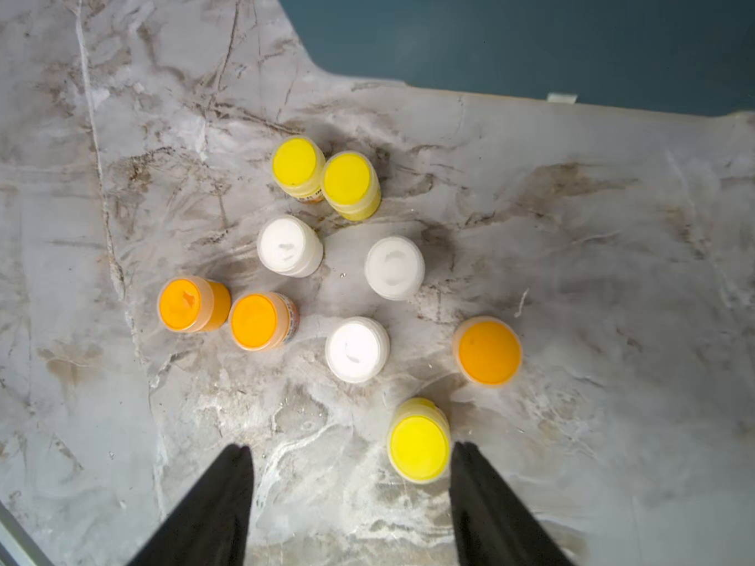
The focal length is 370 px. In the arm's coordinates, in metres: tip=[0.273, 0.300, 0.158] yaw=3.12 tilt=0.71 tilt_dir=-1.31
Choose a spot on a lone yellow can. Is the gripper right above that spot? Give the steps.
Lone yellow can: pixel (419, 441)
Spot straight below the gripper: (406, 390)
Gap right in the image ≈ 0.009 m
Gap up in the image ≈ -0.019 m
Image right, in the arm's axes = (cos(yaw), sin(yaw)) = (cos(3.12), sin(3.12)) = (-1.000, 0.022)
Image up, in the arm's axes = (-sin(yaw), cos(yaw)) = (-0.022, -1.000)
Move = gap right × image right + gap up × image up = 0.009 × (-1.000, 0.022) + (-0.019) × (-0.022, -1.000) = (-0.009, 0.019) m
New position = tip + move = (0.273, 0.300) + (-0.009, 0.019) = (0.264, 0.319) m
Length of the move = √((-0.009)² + 0.019²) = 0.021 m
Lined up (within 0.02 m)? 0.021 ≥ 0.02, so no
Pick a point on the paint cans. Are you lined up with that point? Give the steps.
Paint cans: pixel (356, 349)
Spot straight below the gripper: (406, 390)
Gap right in the image ≈ -0.024 m
Gap up in the image ≈ 0.023 m
Image right, in the arm's axes = (cos(yaw), sin(yaw)) = (cos(3.12), sin(3.12)) = (-1.000, 0.022)
Image up, in the arm's axes = (-sin(yaw), cos(yaw)) = (-0.022, -1.000)
Move = gap right × image right + gap up × image up = -0.024 × (-1.000, 0.022) + 0.023 × (-0.022, -1.000) = (0.023, -0.024) m
New position = tip + move = (0.273, 0.300) + (0.023, -0.024) = (0.296, 0.276) m
Length of the move = √(0.023² + (-0.024)²) = 0.033 m
Lined up (within 0.02 m)? 0.033 ≥ 0.02, so no
